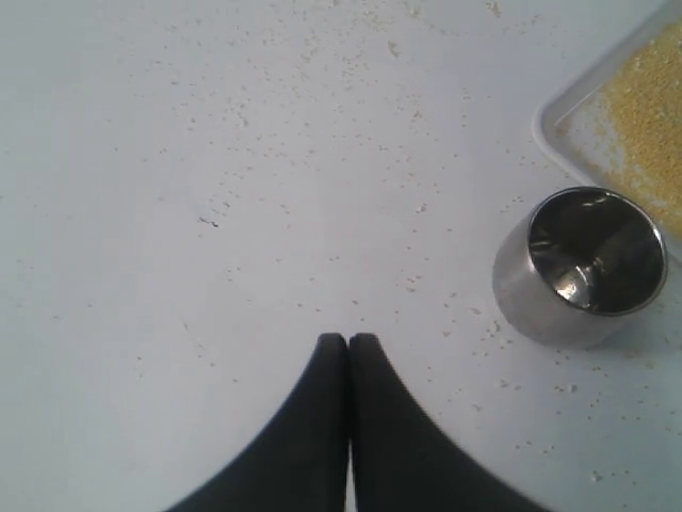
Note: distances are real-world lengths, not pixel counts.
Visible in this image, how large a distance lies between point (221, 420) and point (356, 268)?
0.12m

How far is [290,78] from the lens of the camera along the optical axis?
0.41 m

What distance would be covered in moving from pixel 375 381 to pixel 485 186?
0.979 ft

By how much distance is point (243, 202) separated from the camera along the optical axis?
1.199 ft

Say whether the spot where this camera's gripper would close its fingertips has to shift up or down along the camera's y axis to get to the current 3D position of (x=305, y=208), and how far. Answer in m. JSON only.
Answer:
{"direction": "up", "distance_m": 0.048}

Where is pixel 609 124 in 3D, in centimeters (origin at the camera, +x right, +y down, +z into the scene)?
(19.6, -7.8, 38.5)

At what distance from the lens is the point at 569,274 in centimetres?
32.4

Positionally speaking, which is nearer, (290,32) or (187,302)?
(187,302)

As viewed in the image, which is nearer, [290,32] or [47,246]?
[47,246]

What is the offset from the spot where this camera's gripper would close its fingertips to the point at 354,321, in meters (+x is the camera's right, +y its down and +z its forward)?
(0.008, 0.024, 0.210)

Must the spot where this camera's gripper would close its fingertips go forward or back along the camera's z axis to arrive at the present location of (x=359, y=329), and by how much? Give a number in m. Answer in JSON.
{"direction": "forward", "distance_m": 0.208}

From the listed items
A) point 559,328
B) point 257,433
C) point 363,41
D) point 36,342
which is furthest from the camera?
point 363,41

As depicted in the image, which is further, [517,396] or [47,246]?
[47,246]

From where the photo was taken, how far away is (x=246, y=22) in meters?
0.43

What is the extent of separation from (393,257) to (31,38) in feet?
1.13

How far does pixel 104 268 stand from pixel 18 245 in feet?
0.20

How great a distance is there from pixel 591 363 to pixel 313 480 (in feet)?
0.98

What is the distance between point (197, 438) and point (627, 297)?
0.811 ft

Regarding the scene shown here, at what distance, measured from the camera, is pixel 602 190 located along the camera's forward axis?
0.900 ft

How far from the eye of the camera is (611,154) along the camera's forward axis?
374 mm

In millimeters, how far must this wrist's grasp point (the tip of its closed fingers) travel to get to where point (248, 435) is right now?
207

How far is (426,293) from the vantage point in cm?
33.6

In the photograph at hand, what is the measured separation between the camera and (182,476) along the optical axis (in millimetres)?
293

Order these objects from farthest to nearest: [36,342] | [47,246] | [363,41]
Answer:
[363,41], [47,246], [36,342]

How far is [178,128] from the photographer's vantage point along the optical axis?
1.285 feet

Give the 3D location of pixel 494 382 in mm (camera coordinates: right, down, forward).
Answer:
(92, 89, 312)

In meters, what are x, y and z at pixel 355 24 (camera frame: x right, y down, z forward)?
(0.013, -0.171, 0.433)
